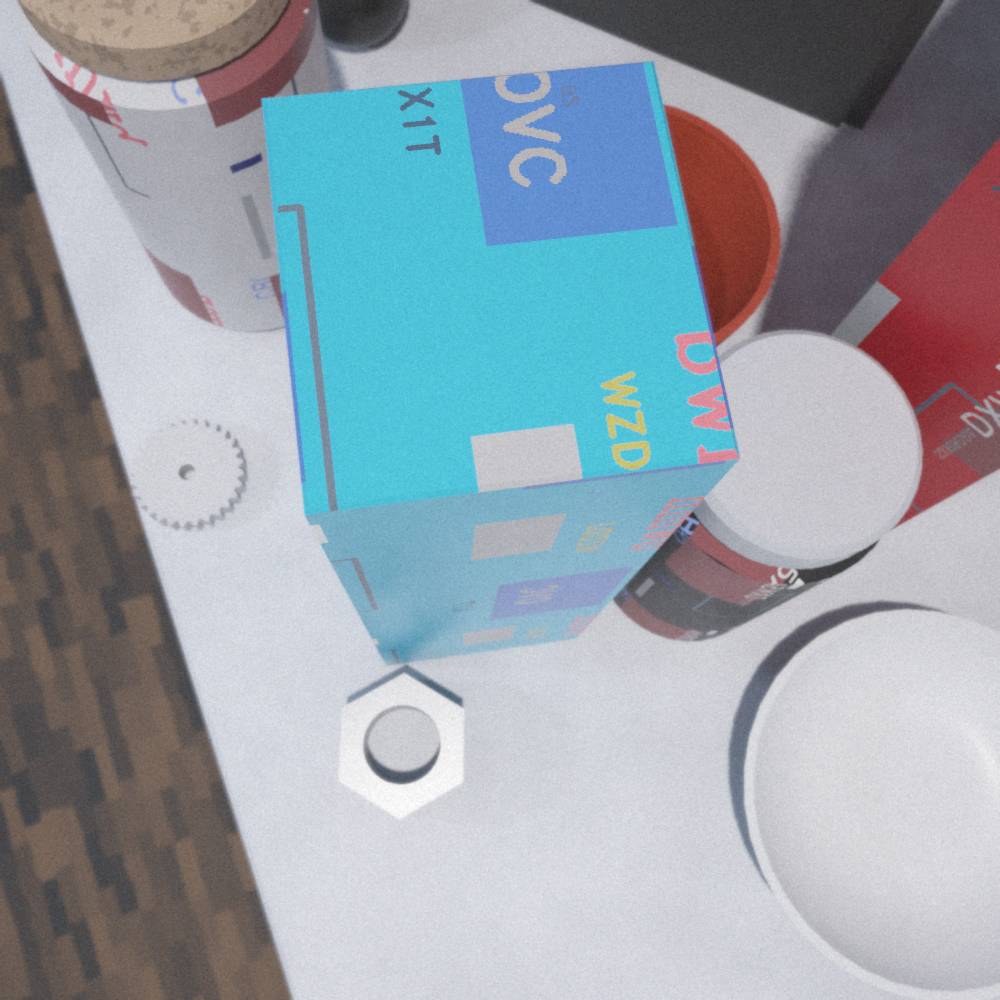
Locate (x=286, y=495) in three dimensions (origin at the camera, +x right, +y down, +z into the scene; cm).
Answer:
(-7.5, -0.2, 36.3)

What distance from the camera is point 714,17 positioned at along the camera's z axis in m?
0.389

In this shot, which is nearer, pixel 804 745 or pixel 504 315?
pixel 504 315

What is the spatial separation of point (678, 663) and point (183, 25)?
243mm

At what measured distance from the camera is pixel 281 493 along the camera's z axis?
363mm

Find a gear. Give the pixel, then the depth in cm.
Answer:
(180, 459), 35.6 cm

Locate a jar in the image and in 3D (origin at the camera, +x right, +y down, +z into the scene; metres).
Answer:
(785, 487), at (0.065, -0.003, 0.233)

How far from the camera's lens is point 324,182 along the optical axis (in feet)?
0.536

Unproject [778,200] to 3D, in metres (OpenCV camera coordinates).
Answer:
(0.109, -0.118, 0.404)

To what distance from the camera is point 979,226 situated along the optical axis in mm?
203

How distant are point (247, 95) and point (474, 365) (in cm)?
14.0

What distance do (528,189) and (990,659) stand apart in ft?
0.837

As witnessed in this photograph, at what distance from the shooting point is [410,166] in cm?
16.5

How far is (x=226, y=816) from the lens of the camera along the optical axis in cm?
108.4

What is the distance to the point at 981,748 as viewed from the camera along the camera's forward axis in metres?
0.346

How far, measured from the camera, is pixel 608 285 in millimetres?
161

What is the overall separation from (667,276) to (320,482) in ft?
0.207

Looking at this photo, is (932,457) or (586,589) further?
(932,457)
